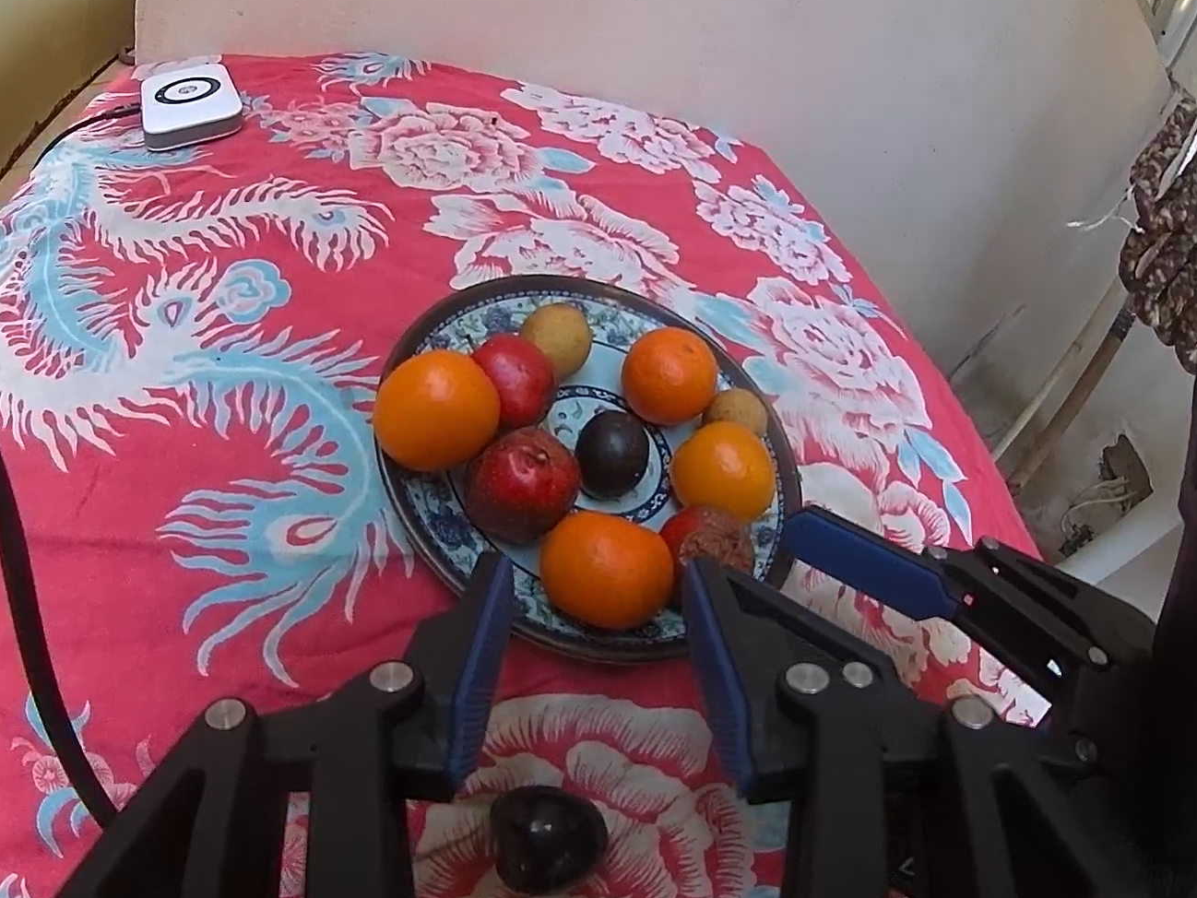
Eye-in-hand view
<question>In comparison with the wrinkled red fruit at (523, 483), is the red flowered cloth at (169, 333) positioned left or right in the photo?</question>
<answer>left</answer>
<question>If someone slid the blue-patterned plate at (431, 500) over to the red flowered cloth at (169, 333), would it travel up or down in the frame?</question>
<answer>up</answer>
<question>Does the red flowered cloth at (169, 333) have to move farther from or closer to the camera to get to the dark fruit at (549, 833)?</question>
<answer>closer</answer>
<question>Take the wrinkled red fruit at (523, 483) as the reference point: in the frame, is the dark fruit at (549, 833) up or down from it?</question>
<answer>down</answer>
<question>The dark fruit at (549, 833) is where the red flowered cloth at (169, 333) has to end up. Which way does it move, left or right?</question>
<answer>right</answer>
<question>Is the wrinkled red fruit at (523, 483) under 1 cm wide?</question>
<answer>nope</answer>
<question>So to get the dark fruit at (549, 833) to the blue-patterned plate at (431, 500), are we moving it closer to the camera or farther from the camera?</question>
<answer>farther</answer>
